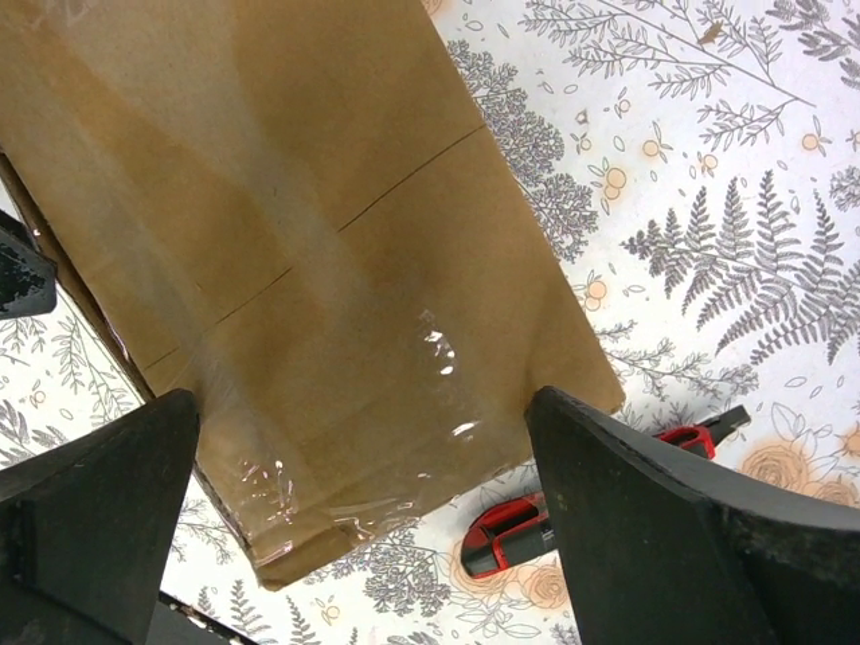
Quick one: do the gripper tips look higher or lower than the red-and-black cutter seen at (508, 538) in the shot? higher
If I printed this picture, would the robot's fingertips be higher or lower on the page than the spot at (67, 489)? higher
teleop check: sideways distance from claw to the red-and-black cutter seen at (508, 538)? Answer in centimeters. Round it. 7 centimeters right
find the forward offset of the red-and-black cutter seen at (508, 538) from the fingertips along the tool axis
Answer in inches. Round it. 1 inch
